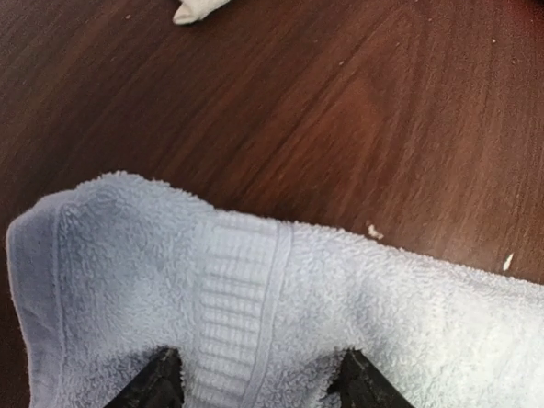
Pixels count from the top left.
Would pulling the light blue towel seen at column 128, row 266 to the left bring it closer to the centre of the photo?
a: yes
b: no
b
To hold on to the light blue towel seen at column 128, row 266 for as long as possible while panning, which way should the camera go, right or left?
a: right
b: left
b
